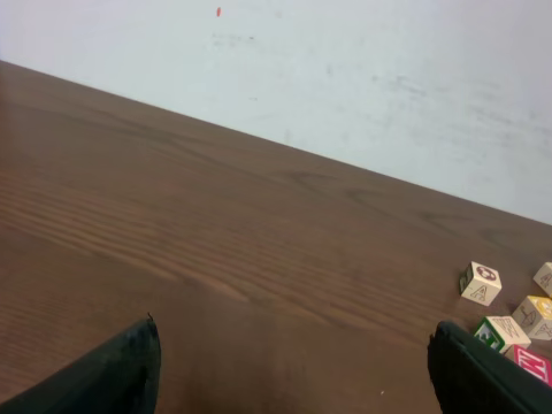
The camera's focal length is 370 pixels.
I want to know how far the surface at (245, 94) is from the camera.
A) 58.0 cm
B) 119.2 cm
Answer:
A
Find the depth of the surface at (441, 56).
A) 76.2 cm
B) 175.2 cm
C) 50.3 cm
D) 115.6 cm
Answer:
C
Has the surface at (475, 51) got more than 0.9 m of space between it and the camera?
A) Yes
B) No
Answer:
B
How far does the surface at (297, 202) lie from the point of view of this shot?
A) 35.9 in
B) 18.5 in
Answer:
B
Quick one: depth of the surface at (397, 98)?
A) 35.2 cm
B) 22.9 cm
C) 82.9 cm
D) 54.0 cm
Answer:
D
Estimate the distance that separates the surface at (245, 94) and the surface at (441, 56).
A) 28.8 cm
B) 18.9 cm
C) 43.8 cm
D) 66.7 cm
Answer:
A
